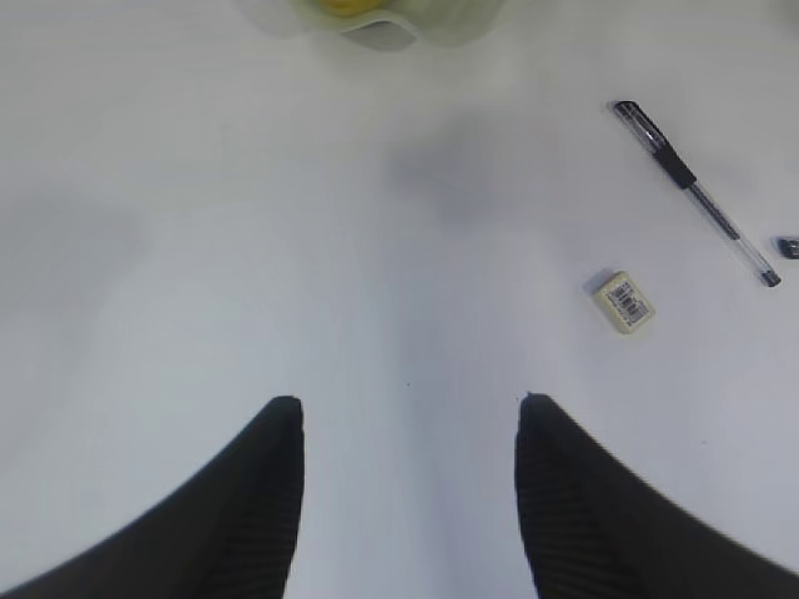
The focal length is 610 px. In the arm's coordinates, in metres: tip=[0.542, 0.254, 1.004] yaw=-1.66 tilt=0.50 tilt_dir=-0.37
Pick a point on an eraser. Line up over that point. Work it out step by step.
Eraser: pixel (623, 303)
Where the gripper would land: (342, 380)
Gap right in the picture ≈ 0.162 m
Gap up in the picture ≈ 0.047 m
Picture right, in the arm's axes = (cos(yaw), sin(yaw)) = (cos(-1.66), sin(-1.66)) = (-0.089, -0.996)
Picture up, in the arm's axes = (-sin(yaw), cos(yaw)) = (0.996, -0.089)
Move = gap right * picture right + gap up * picture up = 0.162 * (-0.089, -0.996) + 0.047 * (0.996, -0.089) = (0.032, -0.166) m
Goal = tip + move = (0.542, 0.254) + (0.032, -0.166) = (0.574, 0.088) m
Length of the move = sqrt(0.032^2 + (-0.166)^2) = 0.169 m
Lined up already (within 0.02 m)? 0.169 >= 0.02, so no
